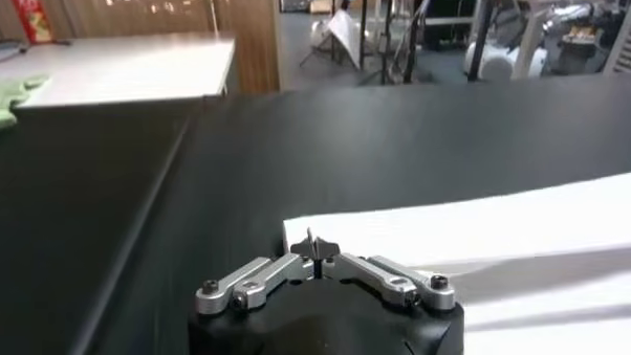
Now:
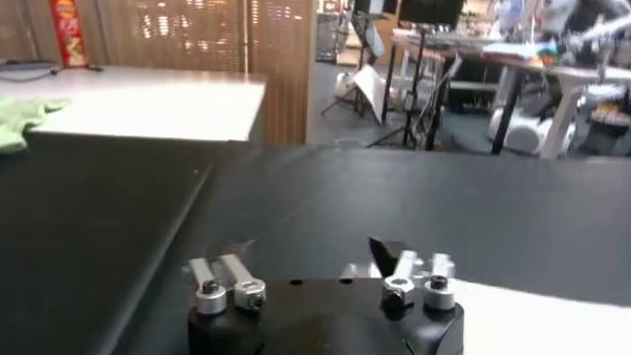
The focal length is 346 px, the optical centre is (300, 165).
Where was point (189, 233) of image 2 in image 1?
[176, 173]
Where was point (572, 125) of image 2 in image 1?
[542, 49]
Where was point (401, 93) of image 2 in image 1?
[377, 36]
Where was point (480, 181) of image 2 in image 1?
[428, 106]
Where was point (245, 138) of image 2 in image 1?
[219, 93]
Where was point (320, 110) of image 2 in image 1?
[298, 62]
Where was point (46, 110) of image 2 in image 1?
[26, 87]
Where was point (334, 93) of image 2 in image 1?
[311, 43]
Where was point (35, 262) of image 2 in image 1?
[52, 208]
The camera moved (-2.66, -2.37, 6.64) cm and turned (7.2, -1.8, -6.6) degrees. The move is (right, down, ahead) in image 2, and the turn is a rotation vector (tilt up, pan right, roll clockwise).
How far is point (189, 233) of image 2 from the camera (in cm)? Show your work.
Match in image 1: (176, 173)
Lens distortion: small
Without the rotation = (176, 173) rotated by (-7.2, 1.8, 6.6) degrees = (185, 203)
Disparity in y = 203 − 233 = -30 px
Pixels from centre = 203 − 165 = 38 px
Depth = (focal length × move down − pixels from centre × move ahead) / disparity = (346 × (-2.37) − 38 × 6.64) / (-30) = (-820.02 − 252.32) / (-30) = -1072.34 / (-30) = 35.7 cm
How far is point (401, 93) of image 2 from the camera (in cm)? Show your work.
Match in image 1: (377, 36)
Lens distortion: small
Without the rotation = (377, 36) rotated by (-7.2, 1.8, 6.6) degrees = (397, 93)
Disparity in x = 397 − 401 = -4 px, too small to triangulate
Depth ≈ 355.2 cm
